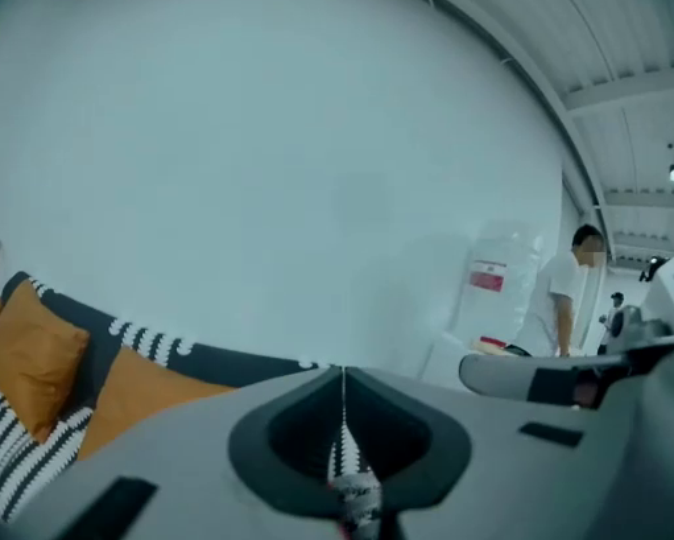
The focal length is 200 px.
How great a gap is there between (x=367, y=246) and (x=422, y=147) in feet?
1.524

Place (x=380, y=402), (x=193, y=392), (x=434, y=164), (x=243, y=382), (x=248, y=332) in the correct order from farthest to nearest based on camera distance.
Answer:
(x=434, y=164)
(x=248, y=332)
(x=243, y=382)
(x=193, y=392)
(x=380, y=402)

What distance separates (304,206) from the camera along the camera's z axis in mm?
591

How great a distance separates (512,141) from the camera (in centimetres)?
81.1

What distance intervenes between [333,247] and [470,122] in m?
0.923

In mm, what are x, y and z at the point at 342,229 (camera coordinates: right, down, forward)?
(16, -131, 627)

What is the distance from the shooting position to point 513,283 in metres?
0.524

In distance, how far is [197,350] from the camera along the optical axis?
1.669 feet

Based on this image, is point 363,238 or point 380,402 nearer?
point 380,402

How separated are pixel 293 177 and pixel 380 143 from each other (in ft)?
1.098

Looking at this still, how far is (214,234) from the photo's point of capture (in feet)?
1.756

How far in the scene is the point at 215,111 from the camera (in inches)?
19.03

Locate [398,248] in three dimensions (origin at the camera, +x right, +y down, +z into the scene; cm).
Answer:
(21.9, -7.5, 68.3)

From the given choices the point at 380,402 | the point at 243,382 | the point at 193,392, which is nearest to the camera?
the point at 380,402

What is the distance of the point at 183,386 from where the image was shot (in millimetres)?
393

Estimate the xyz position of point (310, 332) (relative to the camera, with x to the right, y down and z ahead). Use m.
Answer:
(-0.087, 0.203, 0.633)

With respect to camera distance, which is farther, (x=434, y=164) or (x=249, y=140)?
(x=434, y=164)

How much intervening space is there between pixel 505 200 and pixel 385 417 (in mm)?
1226

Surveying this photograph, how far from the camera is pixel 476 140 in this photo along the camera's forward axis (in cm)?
73.5

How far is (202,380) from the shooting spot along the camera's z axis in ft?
1.458

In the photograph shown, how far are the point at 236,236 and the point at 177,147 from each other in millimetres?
357

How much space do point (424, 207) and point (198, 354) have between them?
2.967ft

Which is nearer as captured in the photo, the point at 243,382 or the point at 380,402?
the point at 380,402
